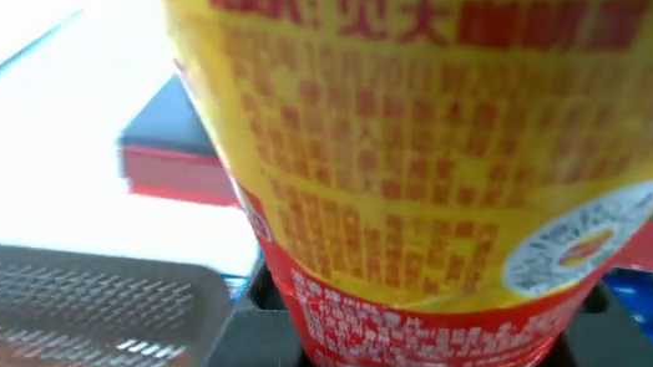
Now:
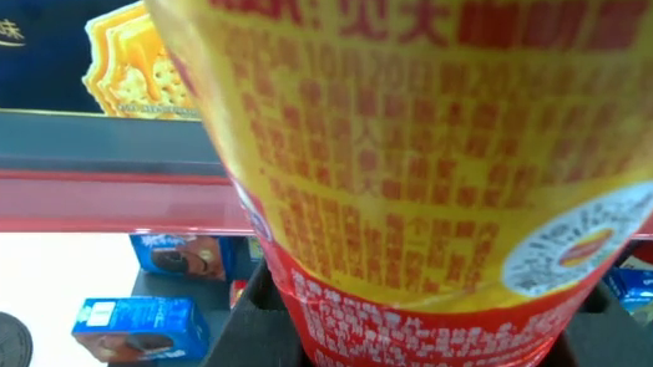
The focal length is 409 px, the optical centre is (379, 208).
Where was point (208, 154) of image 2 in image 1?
hidden
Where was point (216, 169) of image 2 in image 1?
hidden
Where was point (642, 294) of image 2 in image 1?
out of view
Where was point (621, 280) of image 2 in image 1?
out of view
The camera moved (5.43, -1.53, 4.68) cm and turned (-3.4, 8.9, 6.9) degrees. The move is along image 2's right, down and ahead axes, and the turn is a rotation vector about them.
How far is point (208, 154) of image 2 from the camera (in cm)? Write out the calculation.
Match in image 1: hidden, so can't triangulate
Depth by eye ~ 24.6 cm
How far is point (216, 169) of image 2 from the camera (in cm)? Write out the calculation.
Match in image 1: hidden, so can't triangulate
Depth by eye ~ 24.0 cm
